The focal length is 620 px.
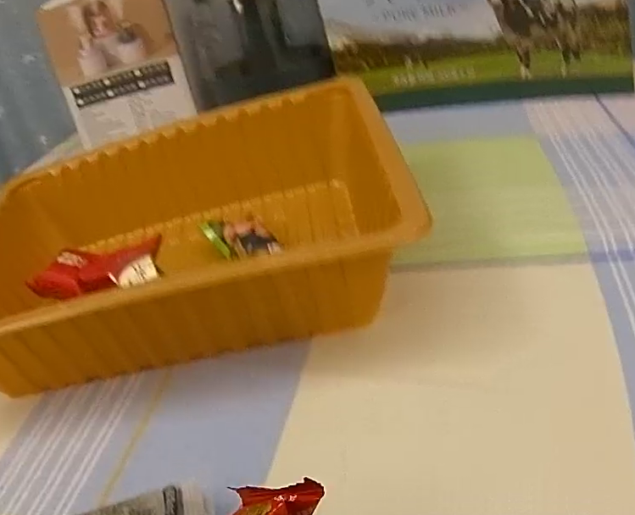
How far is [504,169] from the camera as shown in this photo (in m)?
0.433

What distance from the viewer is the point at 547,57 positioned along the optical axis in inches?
20.80

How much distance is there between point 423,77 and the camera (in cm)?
55.9

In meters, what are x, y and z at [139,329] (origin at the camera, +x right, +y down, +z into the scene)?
(-0.084, 0.033, 0.292)

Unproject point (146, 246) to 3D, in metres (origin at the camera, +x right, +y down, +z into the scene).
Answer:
(-0.095, -0.007, 0.347)

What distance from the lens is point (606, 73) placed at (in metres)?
0.523

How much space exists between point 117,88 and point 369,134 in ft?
1.174

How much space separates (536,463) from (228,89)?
1.530 feet

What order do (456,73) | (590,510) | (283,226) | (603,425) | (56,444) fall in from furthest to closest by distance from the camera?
(456,73)
(283,226)
(56,444)
(603,425)
(590,510)

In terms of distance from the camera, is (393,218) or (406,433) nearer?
(406,433)

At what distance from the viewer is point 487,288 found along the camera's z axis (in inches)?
12.68

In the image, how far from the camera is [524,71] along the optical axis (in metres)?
0.539

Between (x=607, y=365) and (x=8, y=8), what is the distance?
889mm

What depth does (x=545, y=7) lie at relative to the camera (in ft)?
1.657

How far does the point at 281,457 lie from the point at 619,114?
0.418m

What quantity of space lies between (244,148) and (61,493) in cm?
26.6

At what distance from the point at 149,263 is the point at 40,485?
0.130 metres

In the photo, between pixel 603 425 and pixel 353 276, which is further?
pixel 353 276

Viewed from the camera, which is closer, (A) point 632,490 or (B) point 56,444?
(A) point 632,490

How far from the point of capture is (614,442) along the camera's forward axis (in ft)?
0.727

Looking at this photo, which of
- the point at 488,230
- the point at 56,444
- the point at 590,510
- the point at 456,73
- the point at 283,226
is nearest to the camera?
the point at 590,510

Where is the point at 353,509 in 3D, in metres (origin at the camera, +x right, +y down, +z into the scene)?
(0.014, 0.093, 0.222)

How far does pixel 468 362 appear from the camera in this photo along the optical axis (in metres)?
0.278
